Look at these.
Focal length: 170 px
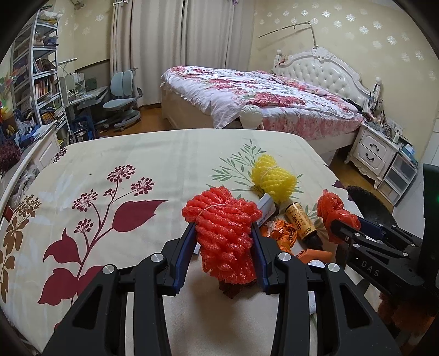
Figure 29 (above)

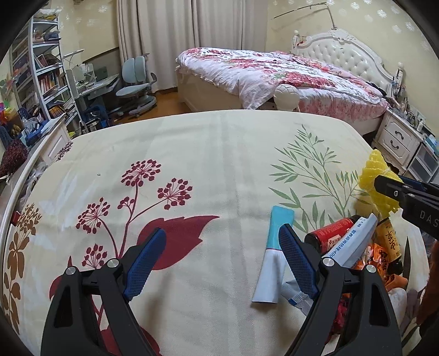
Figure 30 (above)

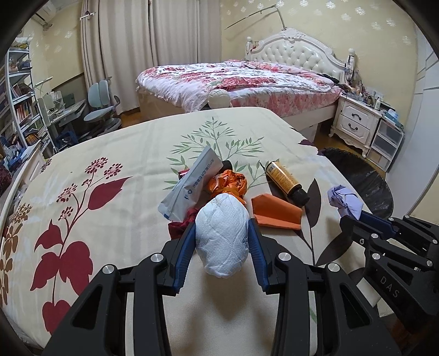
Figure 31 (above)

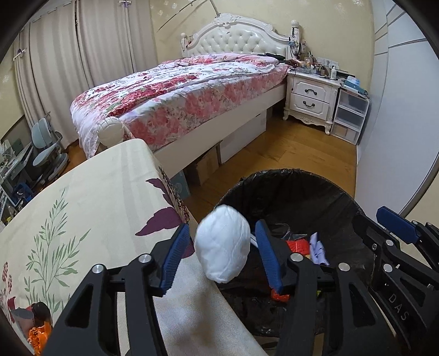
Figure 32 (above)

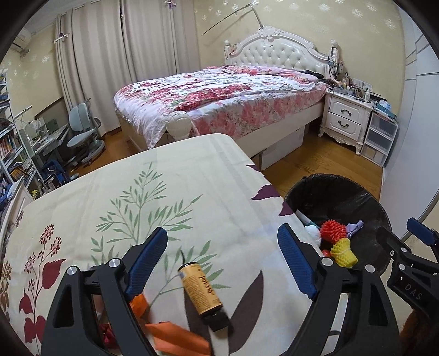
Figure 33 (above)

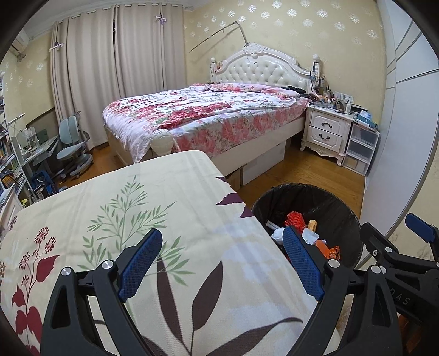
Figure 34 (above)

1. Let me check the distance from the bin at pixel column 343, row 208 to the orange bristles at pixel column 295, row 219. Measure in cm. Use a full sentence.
In the real scene, the bin at pixel column 343, row 208 and the orange bristles at pixel column 295, row 219 are separated by 13.5 centimetres, point to point.
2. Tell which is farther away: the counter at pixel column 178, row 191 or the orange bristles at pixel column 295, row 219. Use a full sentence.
Comparing the orange bristles at pixel column 295, row 219 and the counter at pixel column 178, row 191, the more distant object is the orange bristles.
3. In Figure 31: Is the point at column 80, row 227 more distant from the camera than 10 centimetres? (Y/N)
Y
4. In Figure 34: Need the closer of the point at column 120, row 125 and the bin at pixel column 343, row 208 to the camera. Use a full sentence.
Of the point at column 120, row 125 and the bin at pixel column 343, row 208, the shallower in depth is the bin at pixel column 343, row 208.
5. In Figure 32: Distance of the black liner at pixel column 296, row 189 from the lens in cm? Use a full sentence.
By my estimate, the black liner at pixel column 296, row 189 is 30.4 centimetres from the camera.
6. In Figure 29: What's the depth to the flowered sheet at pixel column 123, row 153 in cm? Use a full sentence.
Along the camera's viewing axis, the flowered sheet at pixel column 123, row 153 is 32.5 centimetres out.
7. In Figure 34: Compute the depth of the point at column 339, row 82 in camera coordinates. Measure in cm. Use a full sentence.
The point at column 339, row 82 has a depth from the camera of 138.1 centimetres.
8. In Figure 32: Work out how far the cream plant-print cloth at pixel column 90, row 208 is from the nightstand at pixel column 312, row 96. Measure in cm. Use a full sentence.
A straight line from the cream plant-print cloth at pixel column 90, row 208 to the nightstand at pixel column 312, row 96 would be 178.0 centimetres long.
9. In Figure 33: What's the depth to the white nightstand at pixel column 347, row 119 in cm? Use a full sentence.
By my estimate, the white nightstand at pixel column 347, row 119 is 126.3 centimetres from the camera.
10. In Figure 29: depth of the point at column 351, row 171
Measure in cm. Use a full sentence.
Measured from the camera, the point at column 351, row 171 is 152.0 centimetres away.
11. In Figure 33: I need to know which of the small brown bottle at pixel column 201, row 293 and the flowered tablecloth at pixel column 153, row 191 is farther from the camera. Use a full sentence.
Of the small brown bottle at pixel column 201, row 293 and the flowered tablecloth at pixel column 153, row 191, the one farther from the camera is the flowered tablecloth.
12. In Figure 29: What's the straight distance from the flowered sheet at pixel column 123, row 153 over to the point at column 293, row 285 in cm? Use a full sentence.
The segment joining the flowered sheet at pixel column 123, row 153 and the point at column 293, row 285 has a length of 38.0 centimetres.
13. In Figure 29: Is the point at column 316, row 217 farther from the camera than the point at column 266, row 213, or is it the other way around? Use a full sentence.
Between the point at column 316, row 217 and the point at column 266, row 213, the more distant from the lens is the point at column 316, row 217.
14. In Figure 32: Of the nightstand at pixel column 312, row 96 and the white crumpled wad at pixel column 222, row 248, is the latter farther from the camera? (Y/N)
N
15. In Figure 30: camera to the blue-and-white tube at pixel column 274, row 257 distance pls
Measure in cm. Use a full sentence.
In camera coordinates, the blue-and-white tube at pixel column 274, row 257 has a depth of 12.4 centimetres.
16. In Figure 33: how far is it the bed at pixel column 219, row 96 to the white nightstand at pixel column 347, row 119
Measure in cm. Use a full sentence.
The distance separating the bed at pixel column 219, row 96 and the white nightstand at pixel column 347, row 119 is roughly 143.4 centimetres.
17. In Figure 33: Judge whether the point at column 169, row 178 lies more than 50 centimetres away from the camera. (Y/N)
N
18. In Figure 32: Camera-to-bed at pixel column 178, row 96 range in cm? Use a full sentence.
Relative to the camera, the bed at pixel column 178, row 96 sits at a depth of 61.6 centimetres.
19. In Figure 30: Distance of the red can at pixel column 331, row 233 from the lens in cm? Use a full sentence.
The camera is separated from the red can at pixel column 331, row 233 by 11.7 centimetres.
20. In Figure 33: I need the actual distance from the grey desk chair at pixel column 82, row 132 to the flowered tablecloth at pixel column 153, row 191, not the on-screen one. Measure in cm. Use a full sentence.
From the grey desk chair at pixel column 82, row 132 to the flowered tablecloth at pixel column 153, row 191 it is 248.9 centimetres.
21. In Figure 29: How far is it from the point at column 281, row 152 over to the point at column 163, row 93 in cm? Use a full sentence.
A straight line from the point at column 281, row 152 to the point at column 163, row 93 would be 202.3 centimetres long.
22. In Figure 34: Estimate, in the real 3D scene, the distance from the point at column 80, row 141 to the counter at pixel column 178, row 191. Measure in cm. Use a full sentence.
The point at column 80, row 141 and the counter at pixel column 178, row 191 are 250.5 centimetres apart.
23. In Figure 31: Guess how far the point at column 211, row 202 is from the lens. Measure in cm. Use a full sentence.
Along the camera's viewing axis, the point at column 211, row 202 is 12.0 centimetres out.
